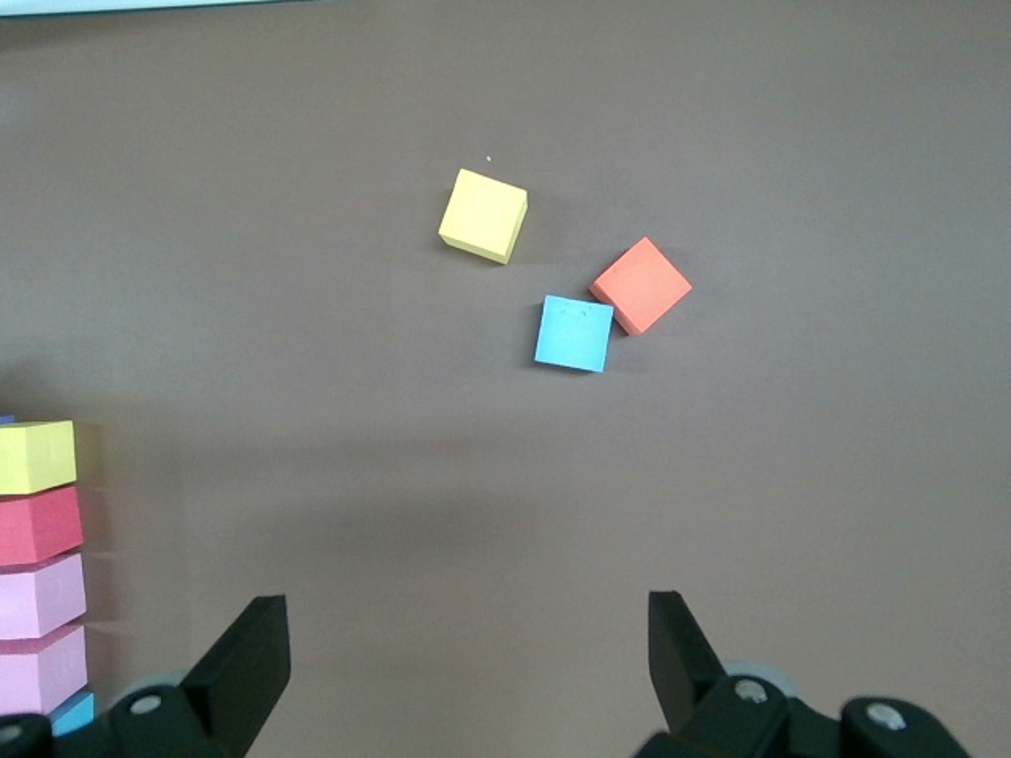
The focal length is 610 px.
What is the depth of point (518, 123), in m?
0.590
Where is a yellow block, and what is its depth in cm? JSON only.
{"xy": [37, 450], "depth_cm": 57.2}
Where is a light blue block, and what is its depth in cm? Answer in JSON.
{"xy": [574, 335], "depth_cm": 53.8}
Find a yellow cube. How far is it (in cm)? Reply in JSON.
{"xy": [485, 209], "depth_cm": 53.5}
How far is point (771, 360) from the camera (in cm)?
59.0
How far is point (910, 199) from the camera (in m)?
0.578
